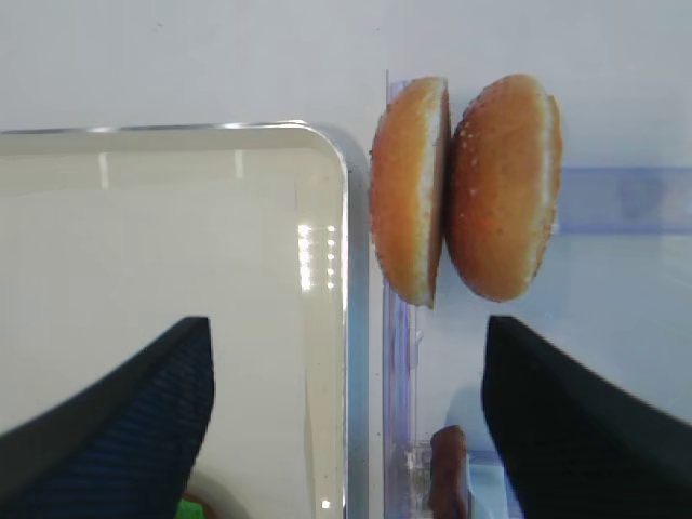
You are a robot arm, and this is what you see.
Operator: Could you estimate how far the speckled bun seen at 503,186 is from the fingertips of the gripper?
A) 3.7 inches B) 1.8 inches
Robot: A)
